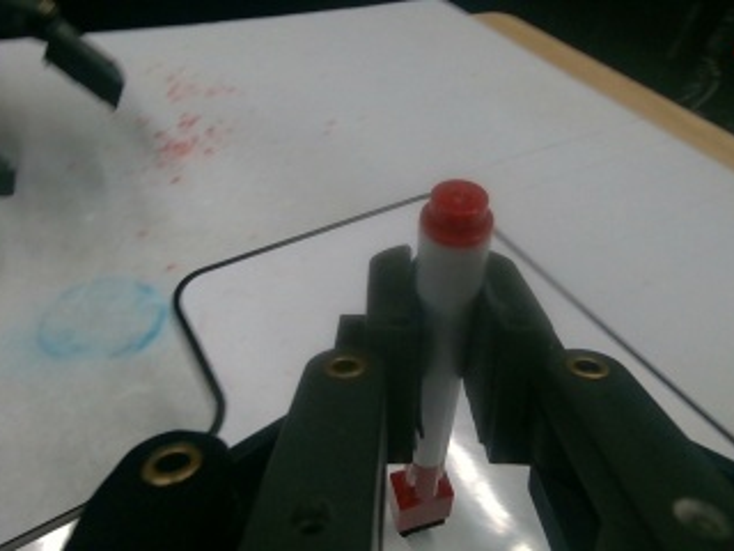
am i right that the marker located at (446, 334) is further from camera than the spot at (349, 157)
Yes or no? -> no
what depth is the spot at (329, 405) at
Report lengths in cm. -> approx. 6.3 centimetres
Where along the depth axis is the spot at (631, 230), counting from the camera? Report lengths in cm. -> approx. 27.7 centimetres
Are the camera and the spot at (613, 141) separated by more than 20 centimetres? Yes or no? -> yes
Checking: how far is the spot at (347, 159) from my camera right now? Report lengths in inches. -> approx. 12.1 inches
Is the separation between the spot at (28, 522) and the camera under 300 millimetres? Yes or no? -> yes
